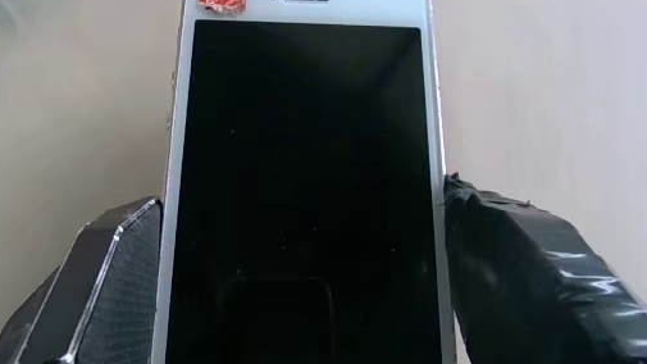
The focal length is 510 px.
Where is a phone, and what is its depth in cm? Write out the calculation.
Location: (301, 208)
Endpoints: (163, 219), (443, 219)
Apparent size = 443 - 163 = 280 px
Real size ~ 5.4 cm
Depth = focal length * real size / apparent size = 510 * 5.4 / 280 = 9.8 cm
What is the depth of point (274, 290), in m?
0.093
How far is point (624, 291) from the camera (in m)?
0.060
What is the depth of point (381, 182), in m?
0.100
